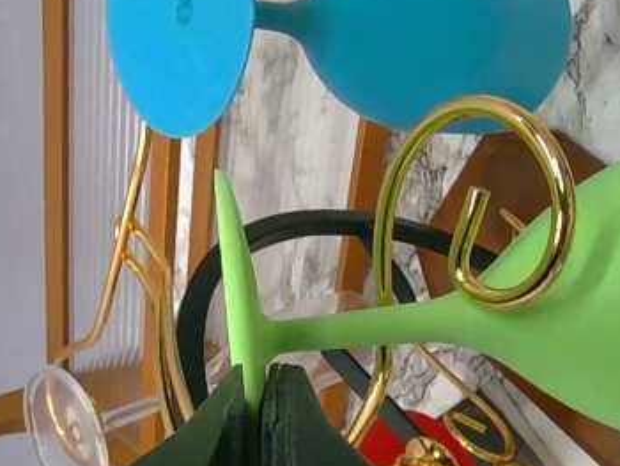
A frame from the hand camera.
the surface at [317, 275] minus the surface at [599, 54] depth	0.161 m
the surface at [317, 94] camera depth	0.520 m
measured depth of the surface at [270, 105]	0.555 m
true distance the surface at [317, 275] to the surface at [270, 105]	0.138 m
lens-to-surface at [518, 208] distance	0.405 m
